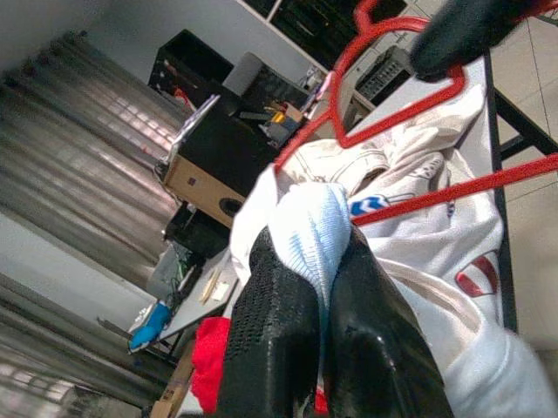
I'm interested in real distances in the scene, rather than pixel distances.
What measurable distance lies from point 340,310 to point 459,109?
19.07 inches

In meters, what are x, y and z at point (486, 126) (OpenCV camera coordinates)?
(0.230, -0.093, 0.397)

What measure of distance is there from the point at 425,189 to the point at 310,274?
34.5cm

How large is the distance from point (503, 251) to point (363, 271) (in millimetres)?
269

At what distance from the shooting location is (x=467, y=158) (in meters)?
0.384

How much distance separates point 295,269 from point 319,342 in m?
0.013

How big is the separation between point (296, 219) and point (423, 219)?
296 mm

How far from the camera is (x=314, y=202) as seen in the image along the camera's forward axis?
73 mm

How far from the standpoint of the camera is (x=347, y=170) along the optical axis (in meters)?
0.431

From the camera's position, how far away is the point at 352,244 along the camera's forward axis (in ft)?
0.246

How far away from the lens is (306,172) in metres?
0.486

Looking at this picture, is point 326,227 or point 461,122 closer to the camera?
point 326,227

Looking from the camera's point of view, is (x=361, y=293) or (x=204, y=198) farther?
(x=204, y=198)

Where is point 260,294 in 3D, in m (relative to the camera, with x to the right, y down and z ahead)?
(-0.004, 0.015, 0.063)

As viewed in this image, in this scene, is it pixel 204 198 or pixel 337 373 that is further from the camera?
pixel 204 198

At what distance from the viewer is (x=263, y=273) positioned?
0.218ft

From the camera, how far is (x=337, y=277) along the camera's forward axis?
0.067 m

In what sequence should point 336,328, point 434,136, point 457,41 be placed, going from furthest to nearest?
point 434,136 > point 457,41 > point 336,328

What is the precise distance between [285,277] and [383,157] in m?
0.388

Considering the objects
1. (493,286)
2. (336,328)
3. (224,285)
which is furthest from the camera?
(224,285)

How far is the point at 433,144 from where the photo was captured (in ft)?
1.364

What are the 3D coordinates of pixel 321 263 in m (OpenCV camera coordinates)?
(0.007, 0.010, 0.066)

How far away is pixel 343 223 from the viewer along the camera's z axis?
2.96 inches
